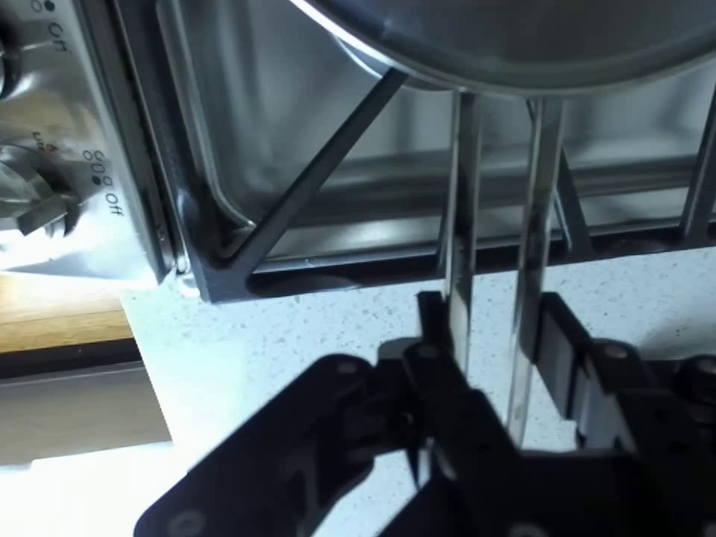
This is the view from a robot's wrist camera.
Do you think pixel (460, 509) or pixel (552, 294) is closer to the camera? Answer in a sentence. Pixel (460, 509) is closest.
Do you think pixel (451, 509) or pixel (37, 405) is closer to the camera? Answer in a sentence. Pixel (451, 509) is closest.
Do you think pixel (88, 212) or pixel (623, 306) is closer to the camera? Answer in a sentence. Pixel (88, 212) is closest.
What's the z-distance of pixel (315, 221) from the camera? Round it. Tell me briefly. Close to 0.30 metres.
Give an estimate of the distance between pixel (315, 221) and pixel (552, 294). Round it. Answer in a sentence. That's roughly 0.17 metres.
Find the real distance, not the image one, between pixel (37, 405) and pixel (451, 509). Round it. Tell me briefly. Looks like 1.55 metres.
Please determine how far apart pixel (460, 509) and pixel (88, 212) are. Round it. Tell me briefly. Around 0.24 metres, point to point.
